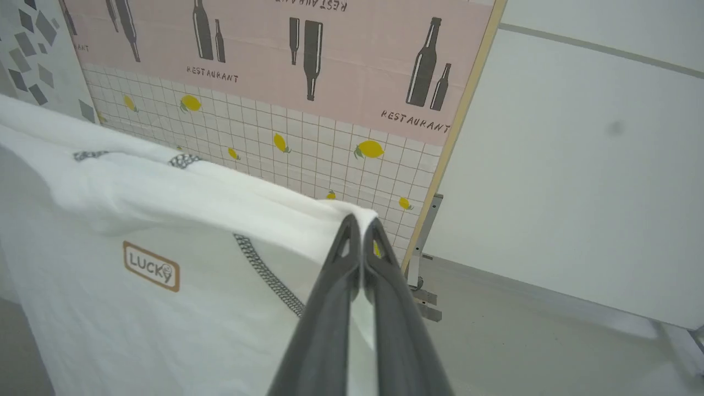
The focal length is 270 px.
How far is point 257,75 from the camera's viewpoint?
2.399 feet

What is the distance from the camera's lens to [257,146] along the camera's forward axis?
0.856 meters

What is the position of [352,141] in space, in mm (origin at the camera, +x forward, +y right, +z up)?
(751, 2, 152)

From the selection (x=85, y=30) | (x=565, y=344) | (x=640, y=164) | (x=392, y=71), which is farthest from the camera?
(x=565, y=344)

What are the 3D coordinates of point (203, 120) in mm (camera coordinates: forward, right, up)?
(865, -477, 246)

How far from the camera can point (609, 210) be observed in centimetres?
80.6

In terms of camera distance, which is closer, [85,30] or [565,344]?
[85,30]

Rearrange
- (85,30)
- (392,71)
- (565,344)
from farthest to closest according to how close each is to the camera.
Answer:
(565,344), (85,30), (392,71)

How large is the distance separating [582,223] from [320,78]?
0.924 m

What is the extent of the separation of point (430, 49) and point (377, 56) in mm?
119

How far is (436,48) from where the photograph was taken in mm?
580

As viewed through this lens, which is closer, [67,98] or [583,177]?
[583,177]

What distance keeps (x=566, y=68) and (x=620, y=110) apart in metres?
0.179

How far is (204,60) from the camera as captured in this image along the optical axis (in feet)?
2.460

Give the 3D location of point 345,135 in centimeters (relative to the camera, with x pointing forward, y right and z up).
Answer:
(74.9, -1.7, 16.8)

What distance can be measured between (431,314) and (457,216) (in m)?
0.363

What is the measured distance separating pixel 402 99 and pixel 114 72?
95.7 centimetres

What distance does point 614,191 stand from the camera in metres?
0.771

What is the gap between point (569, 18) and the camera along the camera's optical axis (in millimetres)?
592

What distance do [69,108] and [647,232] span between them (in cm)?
210.9

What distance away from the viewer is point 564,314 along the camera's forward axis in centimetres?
101.7

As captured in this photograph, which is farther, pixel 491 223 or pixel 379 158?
pixel 491 223

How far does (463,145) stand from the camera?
0.834 metres
